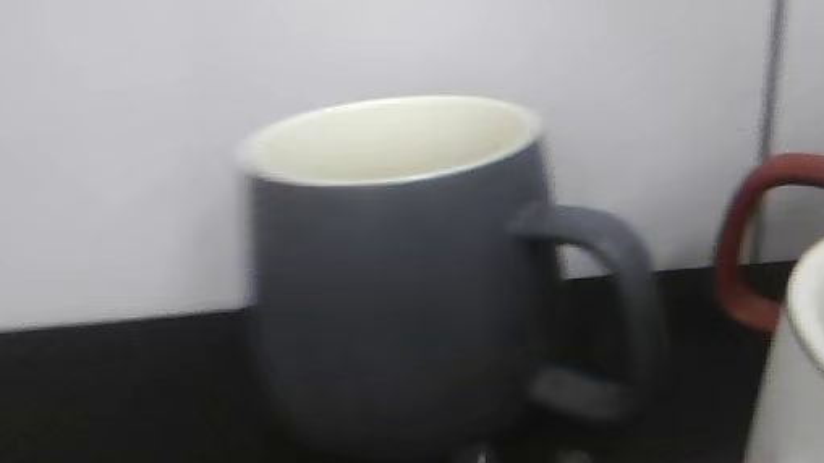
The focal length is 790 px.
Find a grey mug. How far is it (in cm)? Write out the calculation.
Location: (408, 230)
Edges: (255, 307), (631, 232)
Apparent size = √((631 - 255)² + (307 - 232)²) = 383 px
True size ≈ 9.6 cm
Depth = focal length × true size / apparent size = 790 × 9.6 / 383 = 19.8 cm
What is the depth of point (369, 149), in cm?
24.2
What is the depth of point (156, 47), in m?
0.26
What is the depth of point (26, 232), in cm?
28.2
